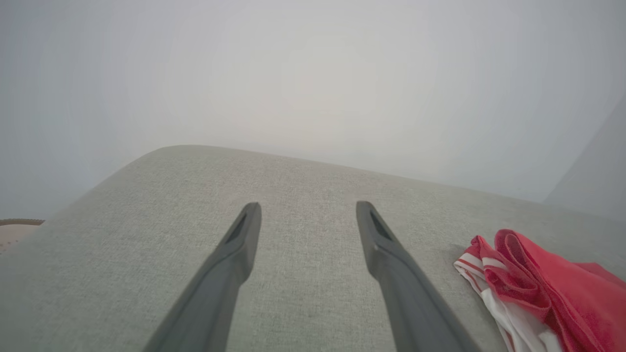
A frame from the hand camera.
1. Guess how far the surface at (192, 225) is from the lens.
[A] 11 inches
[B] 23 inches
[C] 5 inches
[A] 11 inches
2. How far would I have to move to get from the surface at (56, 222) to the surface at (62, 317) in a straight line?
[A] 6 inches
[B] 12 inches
[A] 6 inches
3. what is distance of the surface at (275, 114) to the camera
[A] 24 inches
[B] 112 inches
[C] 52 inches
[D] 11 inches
[A] 24 inches
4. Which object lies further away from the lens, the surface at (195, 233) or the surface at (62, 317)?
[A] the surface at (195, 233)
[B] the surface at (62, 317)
[A] the surface at (195, 233)
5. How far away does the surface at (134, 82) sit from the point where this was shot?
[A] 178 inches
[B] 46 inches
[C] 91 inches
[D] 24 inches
[D] 24 inches
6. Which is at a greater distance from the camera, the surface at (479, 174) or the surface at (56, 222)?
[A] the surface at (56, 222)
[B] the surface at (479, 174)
[B] the surface at (479, 174)
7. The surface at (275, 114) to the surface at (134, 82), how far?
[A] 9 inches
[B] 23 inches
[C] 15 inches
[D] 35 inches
[C] 15 inches
